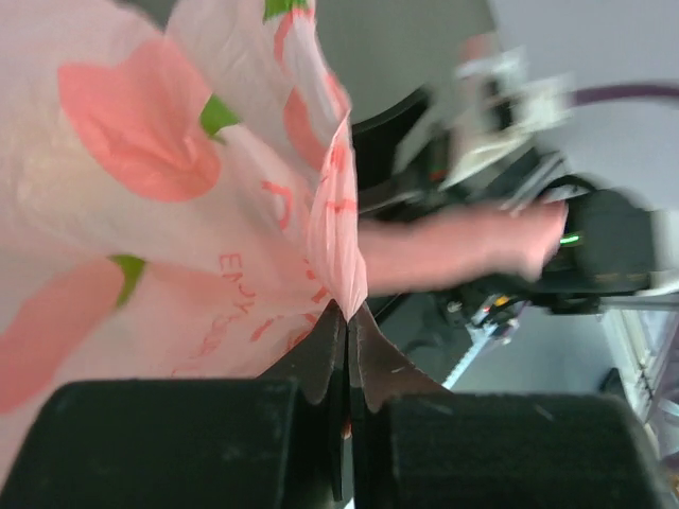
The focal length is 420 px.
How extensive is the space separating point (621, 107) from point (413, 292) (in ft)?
1.462

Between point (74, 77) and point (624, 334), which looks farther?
point (624, 334)

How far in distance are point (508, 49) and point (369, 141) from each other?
0.478 metres

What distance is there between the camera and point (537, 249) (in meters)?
0.239

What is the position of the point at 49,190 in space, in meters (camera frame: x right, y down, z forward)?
(-0.169, -0.037, 0.234)

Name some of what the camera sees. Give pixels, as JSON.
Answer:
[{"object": "film", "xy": [337, 249]}]

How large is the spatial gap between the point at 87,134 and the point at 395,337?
1.103 feet

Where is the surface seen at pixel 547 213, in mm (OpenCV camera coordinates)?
(118, -24, 239)

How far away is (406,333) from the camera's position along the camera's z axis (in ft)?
1.516

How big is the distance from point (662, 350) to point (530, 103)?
3.316ft

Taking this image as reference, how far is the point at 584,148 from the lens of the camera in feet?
2.226

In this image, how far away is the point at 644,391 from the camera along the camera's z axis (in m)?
0.868

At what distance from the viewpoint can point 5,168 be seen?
0.741 ft

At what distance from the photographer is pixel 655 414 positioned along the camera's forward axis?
0.898m

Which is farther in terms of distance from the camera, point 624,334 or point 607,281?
point 624,334

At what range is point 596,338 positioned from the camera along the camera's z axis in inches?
29.92

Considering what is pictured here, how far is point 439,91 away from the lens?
52.5 centimetres

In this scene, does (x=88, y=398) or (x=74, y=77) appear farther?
(x=74, y=77)
